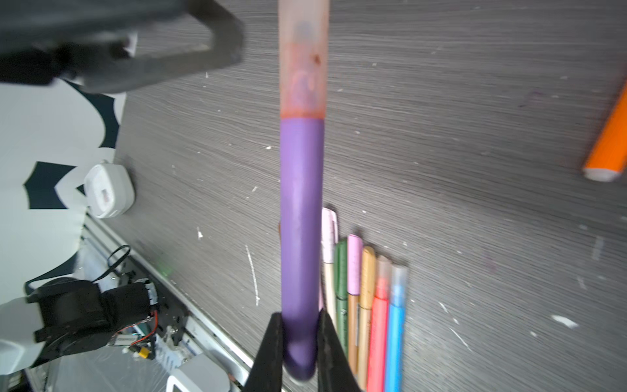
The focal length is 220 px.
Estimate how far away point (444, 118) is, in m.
0.209
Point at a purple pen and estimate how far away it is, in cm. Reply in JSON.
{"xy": [301, 220], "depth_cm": 7.1}
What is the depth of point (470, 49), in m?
0.201
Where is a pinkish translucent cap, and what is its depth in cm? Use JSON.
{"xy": [304, 57], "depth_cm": 6.1}
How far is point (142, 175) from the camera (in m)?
0.437
